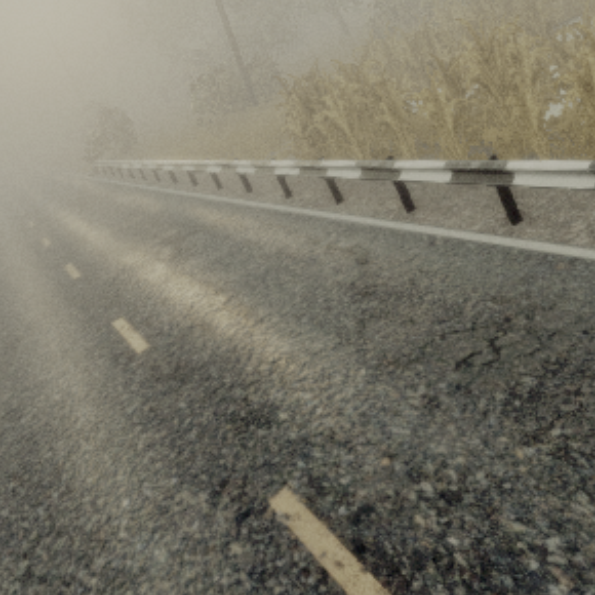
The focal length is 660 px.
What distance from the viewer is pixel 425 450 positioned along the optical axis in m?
4.97

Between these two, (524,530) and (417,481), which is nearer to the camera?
(524,530)

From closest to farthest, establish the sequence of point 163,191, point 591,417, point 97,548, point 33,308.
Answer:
point 591,417, point 97,548, point 33,308, point 163,191

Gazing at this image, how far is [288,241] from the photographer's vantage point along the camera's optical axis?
1022 cm

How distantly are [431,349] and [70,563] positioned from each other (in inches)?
136

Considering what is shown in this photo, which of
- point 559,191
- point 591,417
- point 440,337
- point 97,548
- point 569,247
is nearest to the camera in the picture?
point 591,417

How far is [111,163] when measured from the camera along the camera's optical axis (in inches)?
1020

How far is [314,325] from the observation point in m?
7.33

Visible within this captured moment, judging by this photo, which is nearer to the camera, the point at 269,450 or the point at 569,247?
the point at 269,450

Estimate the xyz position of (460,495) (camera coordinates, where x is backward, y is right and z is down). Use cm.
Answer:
(-449, 100, 118)

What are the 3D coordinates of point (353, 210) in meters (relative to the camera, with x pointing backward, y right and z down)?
(-10.68, 0.89, -1.47)

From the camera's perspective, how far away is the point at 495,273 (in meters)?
6.74

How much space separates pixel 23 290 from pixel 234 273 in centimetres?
763

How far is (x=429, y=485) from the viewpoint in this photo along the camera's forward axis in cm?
467

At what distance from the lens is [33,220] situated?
25.4 meters

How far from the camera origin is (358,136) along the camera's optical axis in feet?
39.8

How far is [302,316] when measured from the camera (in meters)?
7.63

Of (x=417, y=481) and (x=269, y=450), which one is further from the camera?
(x=269, y=450)

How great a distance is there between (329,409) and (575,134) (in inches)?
231

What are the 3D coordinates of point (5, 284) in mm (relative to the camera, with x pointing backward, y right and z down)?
(-16820, -7644, -404)

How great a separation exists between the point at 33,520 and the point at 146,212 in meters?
11.6

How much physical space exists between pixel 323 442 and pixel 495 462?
4.67 ft
